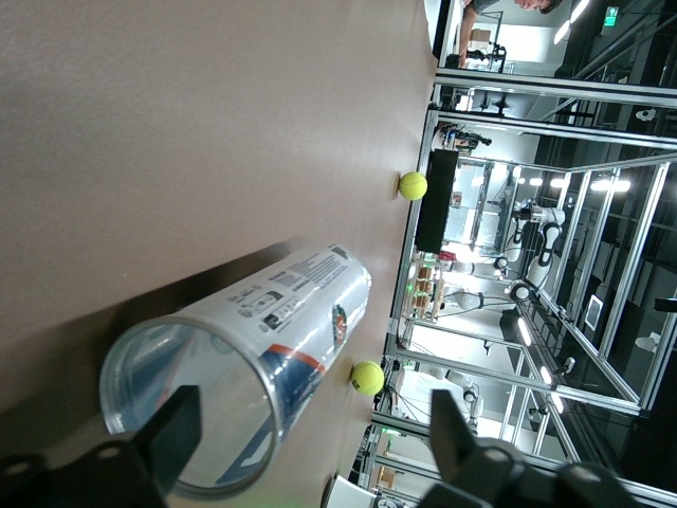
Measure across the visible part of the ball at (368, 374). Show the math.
True size ≈ 6.3 cm
Edge pixels: (368, 361), (368, 394)
Size in the image = 394 − 361 = 33 px
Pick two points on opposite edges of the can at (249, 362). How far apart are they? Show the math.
True size ≈ 6.8 cm
Edge pixels: (173, 314), (308, 399)
Size in the image = √((308 − 173)² + (399 − 314)²) = 160 px
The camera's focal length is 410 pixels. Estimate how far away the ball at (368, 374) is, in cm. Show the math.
Depth = focal length × true size / size in the image = 410 × 6.3 / 33 = 78.3 cm
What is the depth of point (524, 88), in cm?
118.8
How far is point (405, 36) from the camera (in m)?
0.683
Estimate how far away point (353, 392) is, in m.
0.896
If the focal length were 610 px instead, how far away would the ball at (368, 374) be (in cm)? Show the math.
Depth = focal length × true size / size in the image = 610 × 6.3 / 33 = 116.5 cm
